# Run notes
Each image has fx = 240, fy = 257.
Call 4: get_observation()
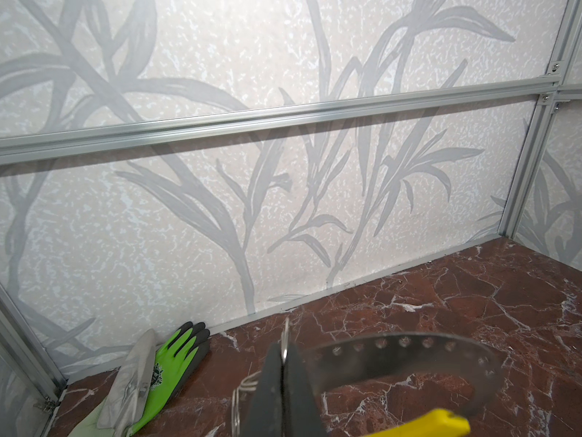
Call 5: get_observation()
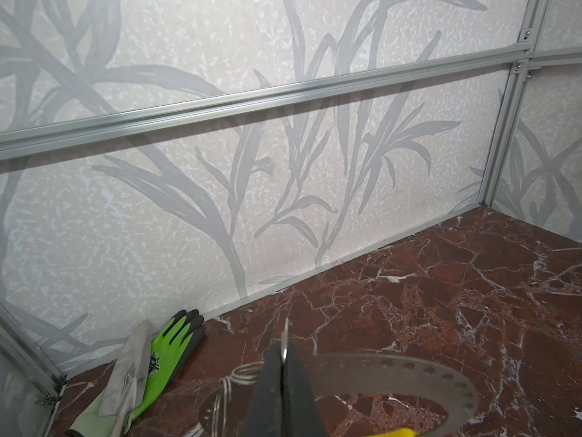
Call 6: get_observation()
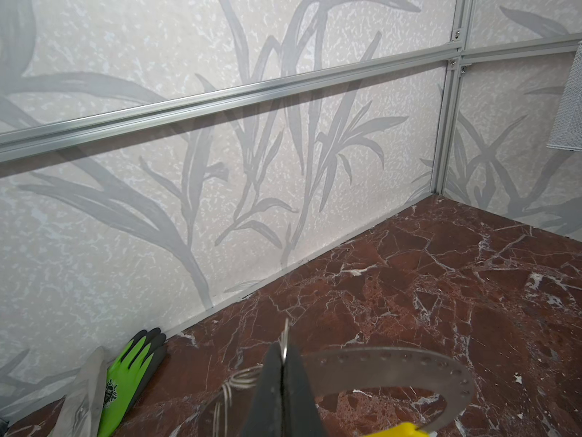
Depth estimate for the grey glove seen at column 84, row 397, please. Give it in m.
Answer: 0.391 m
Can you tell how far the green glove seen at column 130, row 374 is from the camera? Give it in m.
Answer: 0.419 m
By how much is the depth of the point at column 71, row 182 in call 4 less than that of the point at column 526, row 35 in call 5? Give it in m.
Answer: 0.244 m
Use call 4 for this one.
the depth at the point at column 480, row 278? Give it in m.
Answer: 0.599 m
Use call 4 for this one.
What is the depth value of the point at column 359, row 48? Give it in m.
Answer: 0.451 m
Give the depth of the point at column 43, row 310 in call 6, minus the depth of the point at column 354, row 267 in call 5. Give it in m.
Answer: -0.208 m
